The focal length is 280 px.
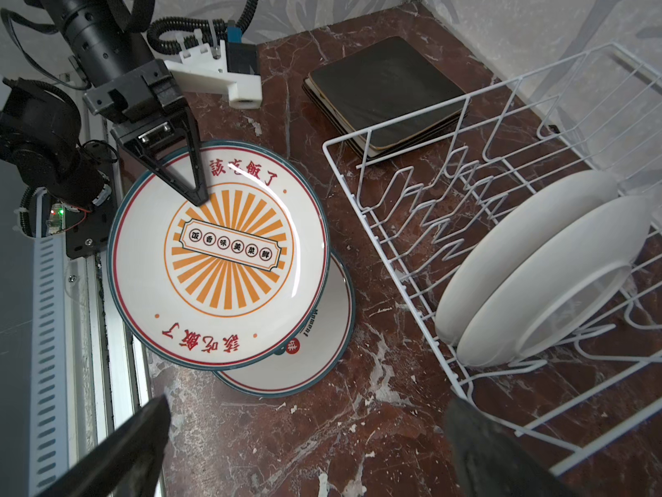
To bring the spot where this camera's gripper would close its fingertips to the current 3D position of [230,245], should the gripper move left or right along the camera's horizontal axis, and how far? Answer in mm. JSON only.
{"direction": "left", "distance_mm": 92}

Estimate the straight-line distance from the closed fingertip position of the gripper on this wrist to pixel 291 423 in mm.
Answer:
253

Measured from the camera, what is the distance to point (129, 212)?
0.822 ft

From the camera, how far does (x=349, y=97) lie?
47.0 cm

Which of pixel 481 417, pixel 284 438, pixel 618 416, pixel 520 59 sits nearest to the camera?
pixel 481 417

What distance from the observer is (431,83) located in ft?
1.621

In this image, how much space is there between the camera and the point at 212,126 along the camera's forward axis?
482 mm

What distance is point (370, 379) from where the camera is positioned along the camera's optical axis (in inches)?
13.09

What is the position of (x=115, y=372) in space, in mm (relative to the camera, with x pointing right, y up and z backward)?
(-259, -140, -309)

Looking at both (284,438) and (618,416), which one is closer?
(284,438)

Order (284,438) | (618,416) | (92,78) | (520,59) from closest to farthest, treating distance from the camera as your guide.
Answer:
(92,78)
(284,438)
(618,416)
(520,59)

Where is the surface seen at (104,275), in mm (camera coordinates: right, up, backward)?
(-317, -35, -361)

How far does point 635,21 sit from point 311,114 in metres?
0.465

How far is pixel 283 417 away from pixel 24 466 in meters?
0.278

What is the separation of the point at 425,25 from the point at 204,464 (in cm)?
83.9

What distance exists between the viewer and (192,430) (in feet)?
0.965

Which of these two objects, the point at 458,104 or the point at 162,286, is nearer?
the point at 162,286

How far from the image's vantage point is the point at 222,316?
25.5 cm

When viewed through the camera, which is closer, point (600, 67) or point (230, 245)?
point (230, 245)

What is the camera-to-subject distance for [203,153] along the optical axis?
0.880 feet

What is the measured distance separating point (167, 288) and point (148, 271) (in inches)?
0.93

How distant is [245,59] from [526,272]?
287 millimetres

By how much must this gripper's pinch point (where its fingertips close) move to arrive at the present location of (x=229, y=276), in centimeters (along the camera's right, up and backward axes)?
(-9.1, 2.5, -17.5)

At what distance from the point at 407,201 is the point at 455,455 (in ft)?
1.245

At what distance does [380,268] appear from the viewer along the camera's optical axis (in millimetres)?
393

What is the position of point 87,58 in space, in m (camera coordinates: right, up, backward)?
(-0.195, 0.143, -0.206)

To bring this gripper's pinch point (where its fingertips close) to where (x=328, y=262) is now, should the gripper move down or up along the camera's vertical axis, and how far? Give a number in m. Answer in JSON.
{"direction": "up", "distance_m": 0.039}
